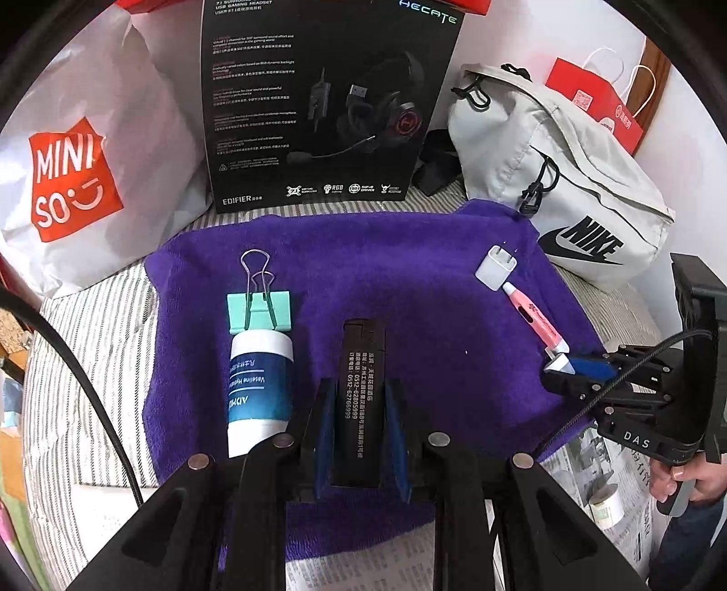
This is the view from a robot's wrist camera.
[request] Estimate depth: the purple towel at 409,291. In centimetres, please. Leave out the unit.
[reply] 21.6
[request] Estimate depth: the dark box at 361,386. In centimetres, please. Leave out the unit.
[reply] 11.8
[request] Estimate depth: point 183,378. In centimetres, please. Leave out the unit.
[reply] 12.3
